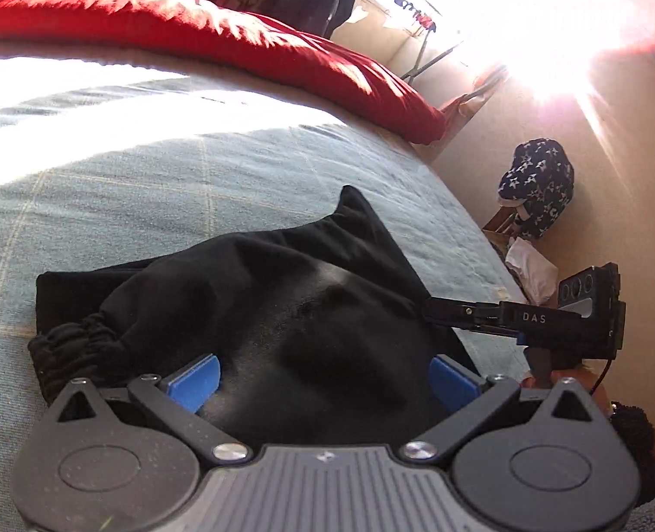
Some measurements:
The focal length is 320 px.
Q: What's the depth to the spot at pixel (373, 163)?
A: 60.0 cm from the camera.
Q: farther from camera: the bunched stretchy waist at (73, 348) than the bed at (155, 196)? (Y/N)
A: N
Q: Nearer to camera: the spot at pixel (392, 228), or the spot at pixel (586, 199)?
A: The spot at pixel (392, 228).
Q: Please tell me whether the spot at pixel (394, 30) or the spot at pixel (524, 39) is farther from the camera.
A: The spot at pixel (394, 30) is the more distant one.
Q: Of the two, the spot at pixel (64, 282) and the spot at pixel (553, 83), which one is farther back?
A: That's the spot at pixel (553, 83).
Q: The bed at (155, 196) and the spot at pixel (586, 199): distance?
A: roughly 179.0 cm
